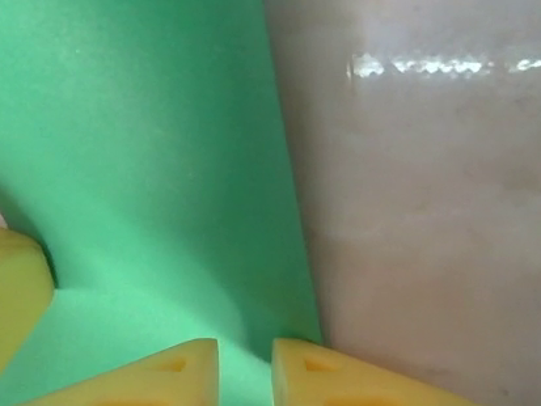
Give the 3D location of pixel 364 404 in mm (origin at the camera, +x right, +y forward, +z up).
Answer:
(13, 73, -27)

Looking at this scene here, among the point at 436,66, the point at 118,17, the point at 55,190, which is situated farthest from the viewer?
the point at 55,190

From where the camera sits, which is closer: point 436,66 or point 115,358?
point 436,66

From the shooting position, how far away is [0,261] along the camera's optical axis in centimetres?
11.4

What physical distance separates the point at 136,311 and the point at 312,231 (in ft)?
0.173

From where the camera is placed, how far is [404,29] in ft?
0.223

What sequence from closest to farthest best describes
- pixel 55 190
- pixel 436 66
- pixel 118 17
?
1. pixel 436 66
2. pixel 118 17
3. pixel 55 190

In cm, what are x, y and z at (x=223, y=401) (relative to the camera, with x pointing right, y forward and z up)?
(-1.0, 10.9, -4.1)

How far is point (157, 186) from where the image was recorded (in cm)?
9.9

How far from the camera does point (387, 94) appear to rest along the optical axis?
7.2 centimetres

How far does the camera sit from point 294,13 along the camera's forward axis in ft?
0.247

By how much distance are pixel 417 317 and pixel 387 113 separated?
3.1 cm

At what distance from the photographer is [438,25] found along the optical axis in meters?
0.066

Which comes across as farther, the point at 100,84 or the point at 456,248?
the point at 100,84

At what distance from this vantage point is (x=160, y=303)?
111 mm

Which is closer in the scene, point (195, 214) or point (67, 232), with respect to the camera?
point (195, 214)

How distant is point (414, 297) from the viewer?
3.11 inches

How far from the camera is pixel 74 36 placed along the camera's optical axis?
9.6 centimetres

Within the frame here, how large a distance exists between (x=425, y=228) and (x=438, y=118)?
0.63 inches

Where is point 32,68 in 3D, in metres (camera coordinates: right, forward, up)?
(-0.052, 0.108, 0.029)

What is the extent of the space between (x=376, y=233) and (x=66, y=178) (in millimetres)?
73

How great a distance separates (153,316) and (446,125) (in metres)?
0.075

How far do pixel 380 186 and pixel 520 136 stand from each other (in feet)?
0.065
